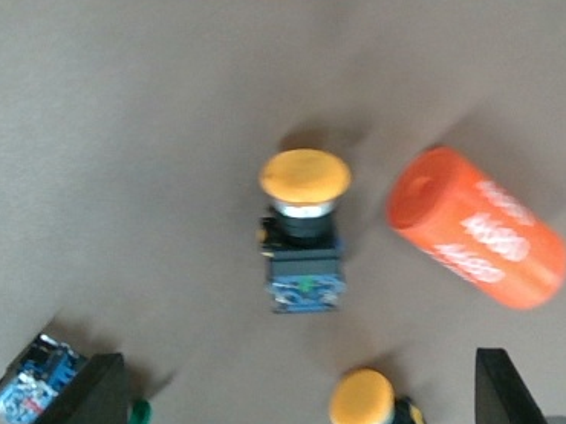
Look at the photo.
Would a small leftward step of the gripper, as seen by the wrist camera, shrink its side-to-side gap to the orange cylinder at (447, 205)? no
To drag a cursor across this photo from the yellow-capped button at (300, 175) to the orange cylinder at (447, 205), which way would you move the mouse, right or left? right
